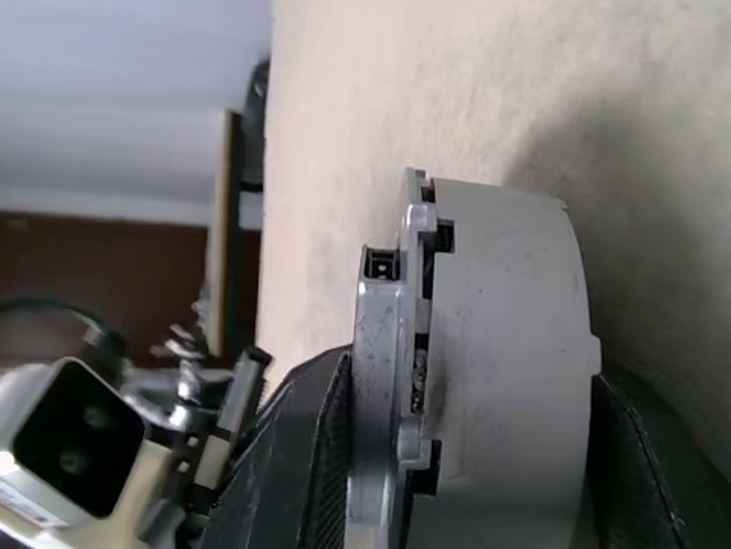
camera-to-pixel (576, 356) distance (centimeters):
8
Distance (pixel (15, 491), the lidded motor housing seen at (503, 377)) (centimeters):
16
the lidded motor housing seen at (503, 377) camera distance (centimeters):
8
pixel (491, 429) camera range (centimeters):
8
